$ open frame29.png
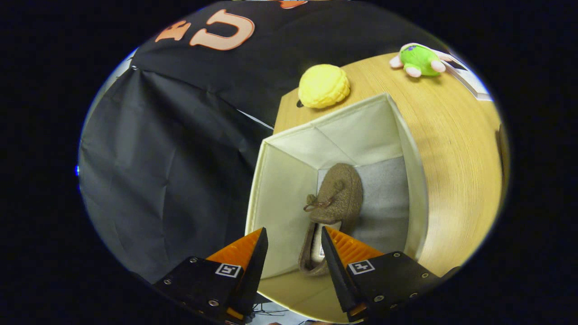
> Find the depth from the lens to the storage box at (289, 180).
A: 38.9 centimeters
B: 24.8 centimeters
B
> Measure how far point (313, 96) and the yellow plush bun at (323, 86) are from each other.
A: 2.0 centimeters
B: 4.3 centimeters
B
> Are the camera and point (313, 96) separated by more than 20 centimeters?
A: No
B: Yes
B
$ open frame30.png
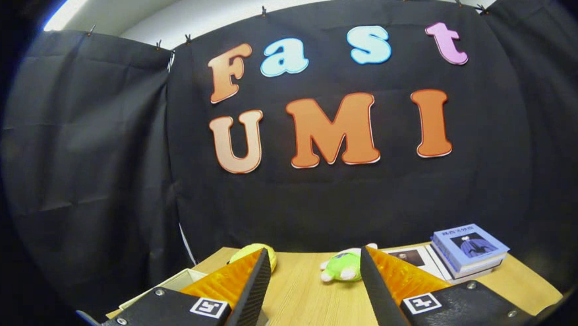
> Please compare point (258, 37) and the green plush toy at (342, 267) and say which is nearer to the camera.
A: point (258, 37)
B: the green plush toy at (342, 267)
B
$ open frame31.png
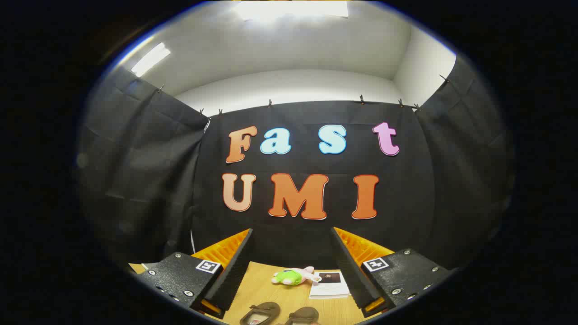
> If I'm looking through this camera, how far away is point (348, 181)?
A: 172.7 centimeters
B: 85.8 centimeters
B
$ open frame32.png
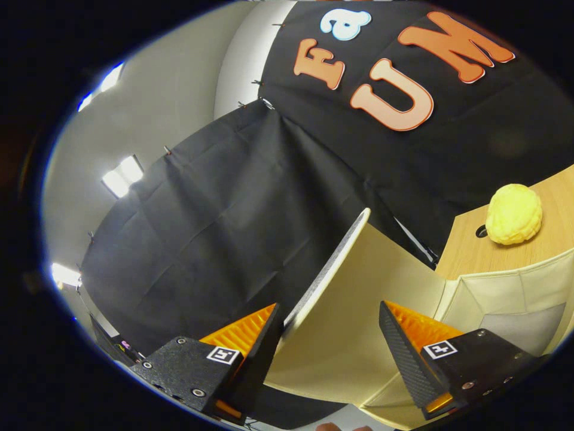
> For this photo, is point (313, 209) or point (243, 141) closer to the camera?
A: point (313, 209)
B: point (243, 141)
A
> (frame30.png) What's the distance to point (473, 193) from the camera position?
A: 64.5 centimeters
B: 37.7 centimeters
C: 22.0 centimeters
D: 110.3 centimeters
A
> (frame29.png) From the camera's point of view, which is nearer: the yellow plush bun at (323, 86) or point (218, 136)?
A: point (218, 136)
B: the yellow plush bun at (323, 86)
B
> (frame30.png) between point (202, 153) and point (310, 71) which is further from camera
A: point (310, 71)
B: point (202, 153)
B
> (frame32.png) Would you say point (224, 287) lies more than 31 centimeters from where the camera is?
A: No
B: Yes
B
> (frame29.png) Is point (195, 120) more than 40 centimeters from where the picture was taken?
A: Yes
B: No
A
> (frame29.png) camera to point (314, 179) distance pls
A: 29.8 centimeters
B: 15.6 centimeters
A
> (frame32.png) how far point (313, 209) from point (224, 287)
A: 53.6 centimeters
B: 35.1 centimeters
A
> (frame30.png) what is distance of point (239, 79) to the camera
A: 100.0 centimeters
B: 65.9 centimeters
A
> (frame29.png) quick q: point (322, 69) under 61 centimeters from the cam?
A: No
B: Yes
B
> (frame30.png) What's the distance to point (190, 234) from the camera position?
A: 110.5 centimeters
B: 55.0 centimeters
A
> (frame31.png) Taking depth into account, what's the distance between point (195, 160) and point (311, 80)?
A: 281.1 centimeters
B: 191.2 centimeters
B
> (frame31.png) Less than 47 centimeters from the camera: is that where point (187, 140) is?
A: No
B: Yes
A
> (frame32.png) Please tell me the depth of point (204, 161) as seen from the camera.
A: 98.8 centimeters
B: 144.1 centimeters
A
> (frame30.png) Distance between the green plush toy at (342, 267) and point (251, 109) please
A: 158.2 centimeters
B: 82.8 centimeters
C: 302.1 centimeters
B
